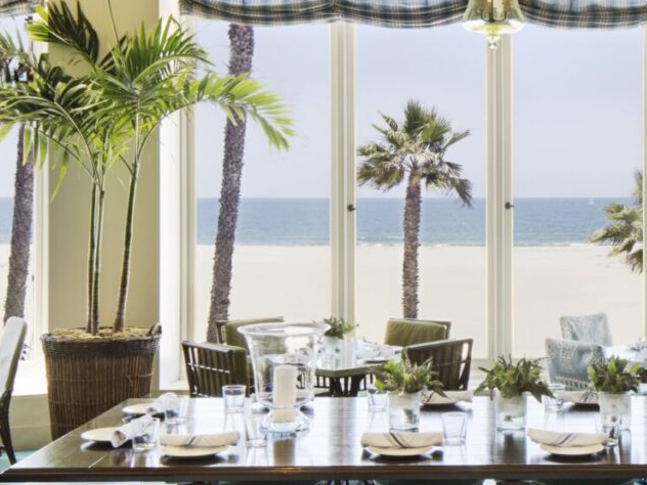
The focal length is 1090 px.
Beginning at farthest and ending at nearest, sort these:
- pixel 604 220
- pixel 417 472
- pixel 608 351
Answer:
pixel 604 220 > pixel 608 351 > pixel 417 472

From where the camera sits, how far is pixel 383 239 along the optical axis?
7.01 meters

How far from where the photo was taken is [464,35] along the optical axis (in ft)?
23.6

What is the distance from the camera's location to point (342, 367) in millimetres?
5522

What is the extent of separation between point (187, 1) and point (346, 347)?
101 inches

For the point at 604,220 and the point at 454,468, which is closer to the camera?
the point at 454,468

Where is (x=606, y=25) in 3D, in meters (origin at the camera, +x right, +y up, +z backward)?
(1.73, 1.34, -6.52)

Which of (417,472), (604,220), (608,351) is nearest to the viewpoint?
(417,472)

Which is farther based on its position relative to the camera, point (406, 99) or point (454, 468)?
point (406, 99)

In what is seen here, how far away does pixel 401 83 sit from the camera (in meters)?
7.12

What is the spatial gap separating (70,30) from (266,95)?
112 cm

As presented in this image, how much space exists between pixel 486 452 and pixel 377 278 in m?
4.55

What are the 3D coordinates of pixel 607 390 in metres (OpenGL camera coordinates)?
(0.79, -0.42, -2.96)

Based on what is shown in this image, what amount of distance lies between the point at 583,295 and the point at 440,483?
12475mm

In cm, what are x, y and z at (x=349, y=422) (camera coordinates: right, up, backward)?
(9, -56, -341)

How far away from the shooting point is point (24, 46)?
7116 millimetres

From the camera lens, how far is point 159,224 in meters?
6.87

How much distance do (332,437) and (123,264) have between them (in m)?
3.52

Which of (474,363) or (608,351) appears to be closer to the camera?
(608,351)

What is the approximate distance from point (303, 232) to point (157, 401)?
3.78 m

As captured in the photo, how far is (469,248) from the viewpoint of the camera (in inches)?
279

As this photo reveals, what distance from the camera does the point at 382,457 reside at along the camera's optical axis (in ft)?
9.43

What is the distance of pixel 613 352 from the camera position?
553cm
